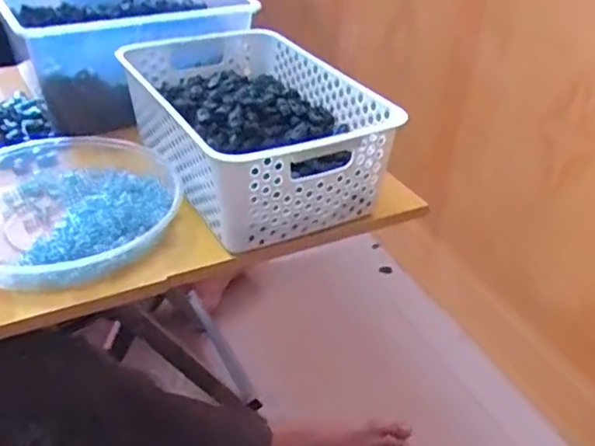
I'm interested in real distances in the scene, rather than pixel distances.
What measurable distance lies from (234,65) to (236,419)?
44.2cm

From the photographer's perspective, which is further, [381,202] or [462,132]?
[462,132]

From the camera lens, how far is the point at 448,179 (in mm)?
1221

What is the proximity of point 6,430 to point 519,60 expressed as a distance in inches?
34.73

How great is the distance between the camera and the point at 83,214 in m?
0.575

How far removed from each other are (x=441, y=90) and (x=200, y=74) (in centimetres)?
56.8

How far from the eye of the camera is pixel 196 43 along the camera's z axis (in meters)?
0.747

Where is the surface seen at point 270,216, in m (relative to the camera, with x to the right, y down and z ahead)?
(-0.024, -0.006, 0.568)

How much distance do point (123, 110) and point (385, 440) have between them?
612mm

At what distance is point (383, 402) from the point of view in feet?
4.670

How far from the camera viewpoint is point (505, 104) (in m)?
1.052

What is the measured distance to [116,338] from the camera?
2.528 feet

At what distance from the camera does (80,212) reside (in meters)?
0.577

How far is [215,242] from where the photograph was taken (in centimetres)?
60.3

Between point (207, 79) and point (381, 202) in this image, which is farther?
point (207, 79)

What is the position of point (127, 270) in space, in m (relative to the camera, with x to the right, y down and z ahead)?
(-0.151, 0.042, 0.556)

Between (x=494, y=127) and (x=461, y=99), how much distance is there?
78mm

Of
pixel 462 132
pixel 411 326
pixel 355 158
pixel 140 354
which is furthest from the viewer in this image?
pixel 411 326

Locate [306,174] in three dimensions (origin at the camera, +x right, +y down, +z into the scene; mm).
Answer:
(8, -45, 575)

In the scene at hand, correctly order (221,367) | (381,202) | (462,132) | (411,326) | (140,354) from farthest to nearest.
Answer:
(411,326) > (221,367) > (462,132) > (140,354) > (381,202)

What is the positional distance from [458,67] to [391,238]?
0.403 meters

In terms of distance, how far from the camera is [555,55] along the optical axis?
91.8 cm

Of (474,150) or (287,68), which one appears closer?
(287,68)
